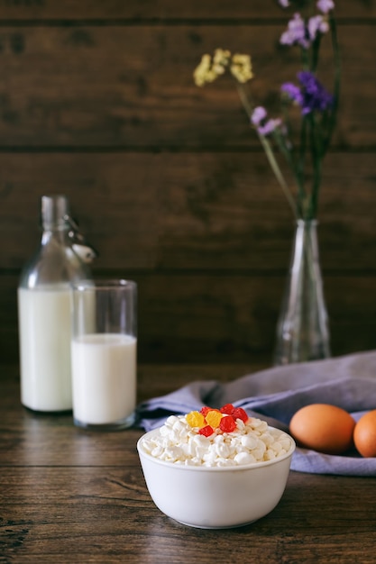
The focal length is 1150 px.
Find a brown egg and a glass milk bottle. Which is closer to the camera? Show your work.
Brown egg: pixel (323, 428), depth ≈ 103.8 cm
Glass milk bottle: pixel (49, 311), depth ≈ 118.0 cm
Compare the depths: 103.8 < 118.0
Closer: brown egg
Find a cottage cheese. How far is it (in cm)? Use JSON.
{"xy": [217, 444], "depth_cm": 90.2}
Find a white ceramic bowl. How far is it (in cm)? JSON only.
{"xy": [215, 488], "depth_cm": 88.2}
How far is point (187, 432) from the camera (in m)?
0.923
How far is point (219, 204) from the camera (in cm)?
151.5
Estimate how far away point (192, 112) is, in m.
1.496
